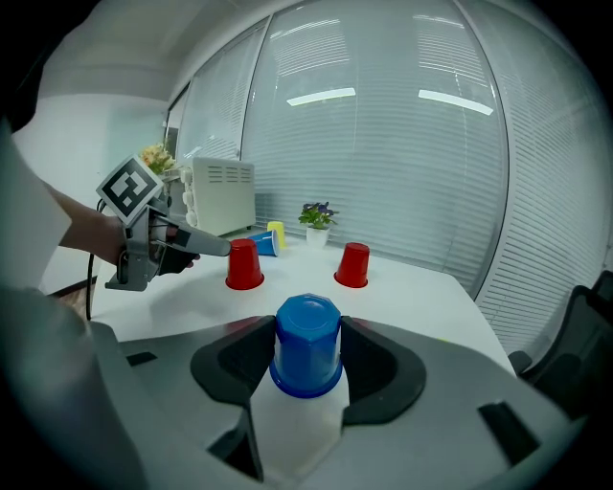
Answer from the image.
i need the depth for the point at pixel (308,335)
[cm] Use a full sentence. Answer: The point at pixel (308,335) appears at a camera distance of 8.3 cm.
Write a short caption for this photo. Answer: Grippers handling plastic cups on a white table
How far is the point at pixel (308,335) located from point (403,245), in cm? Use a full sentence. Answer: The distance separating the point at pixel (308,335) and point (403,245) is roughly 46.3 cm.
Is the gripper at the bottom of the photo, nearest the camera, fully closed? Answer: No, its jaws are held apart by the cup between them.
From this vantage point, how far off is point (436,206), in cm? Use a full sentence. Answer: The camera sees point (436,206) at a depth of 34.5 cm.
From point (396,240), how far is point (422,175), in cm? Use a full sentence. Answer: From point (396,240) to point (422,175) it is 22.2 cm.
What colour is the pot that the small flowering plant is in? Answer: White
